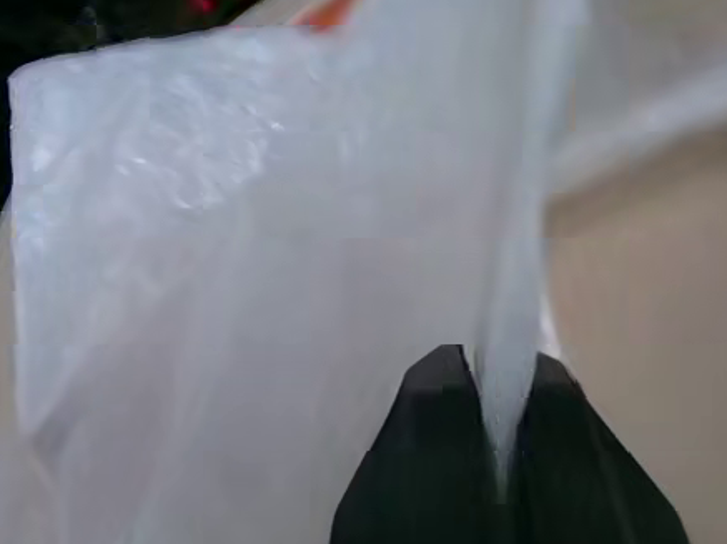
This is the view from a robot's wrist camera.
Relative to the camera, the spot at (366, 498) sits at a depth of 6.4 cm.
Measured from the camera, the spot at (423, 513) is 5.9 cm away.
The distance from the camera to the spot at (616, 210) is 19.5 cm.
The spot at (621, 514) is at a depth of 5.8 cm.
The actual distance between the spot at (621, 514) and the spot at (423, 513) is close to 1.8 cm.
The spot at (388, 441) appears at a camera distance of 7.0 cm.
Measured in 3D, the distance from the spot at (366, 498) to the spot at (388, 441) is 0.7 cm.
